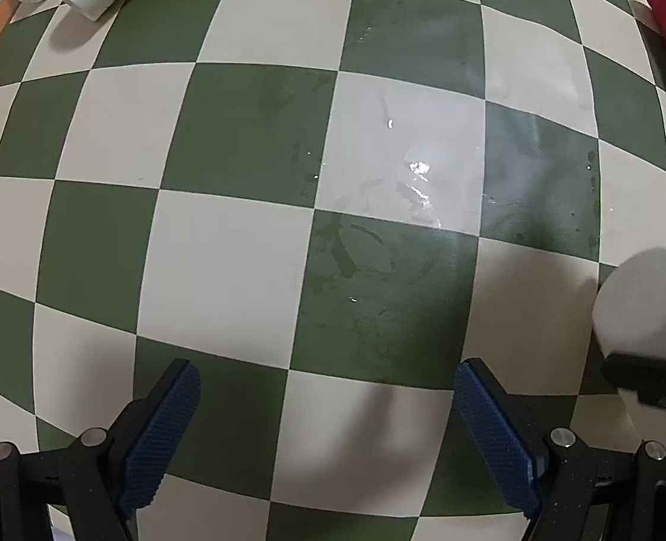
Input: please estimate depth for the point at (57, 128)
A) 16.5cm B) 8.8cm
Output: A) 16.5cm
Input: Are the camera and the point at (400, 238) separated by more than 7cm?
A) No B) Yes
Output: B) Yes
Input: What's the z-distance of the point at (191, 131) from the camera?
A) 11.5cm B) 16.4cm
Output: B) 16.4cm
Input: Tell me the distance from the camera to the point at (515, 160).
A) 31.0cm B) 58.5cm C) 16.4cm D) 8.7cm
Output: C) 16.4cm
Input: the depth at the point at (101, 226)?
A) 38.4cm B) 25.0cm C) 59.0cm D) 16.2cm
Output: D) 16.2cm
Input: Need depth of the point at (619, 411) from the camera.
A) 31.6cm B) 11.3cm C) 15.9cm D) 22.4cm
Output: C) 15.9cm
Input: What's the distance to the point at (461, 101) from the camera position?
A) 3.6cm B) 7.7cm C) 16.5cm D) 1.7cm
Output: C) 16.5cm
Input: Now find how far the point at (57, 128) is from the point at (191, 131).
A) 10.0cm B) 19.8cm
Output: A) 10.0cm
